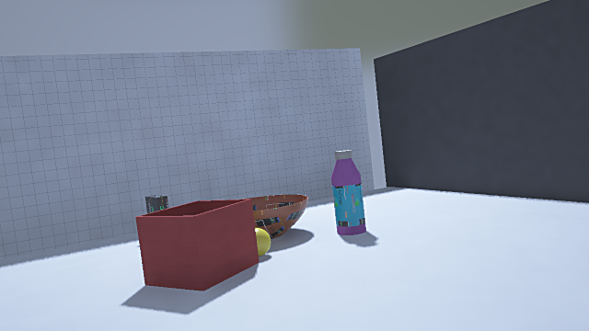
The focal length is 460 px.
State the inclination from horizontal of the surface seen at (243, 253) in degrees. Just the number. 90
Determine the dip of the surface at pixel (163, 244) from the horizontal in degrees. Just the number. 90
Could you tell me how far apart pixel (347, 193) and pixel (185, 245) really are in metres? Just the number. 0.301
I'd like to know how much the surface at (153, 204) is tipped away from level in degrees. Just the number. 89
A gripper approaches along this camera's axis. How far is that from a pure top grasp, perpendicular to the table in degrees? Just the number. 86
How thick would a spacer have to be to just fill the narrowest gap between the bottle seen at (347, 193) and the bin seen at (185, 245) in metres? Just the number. 0.174
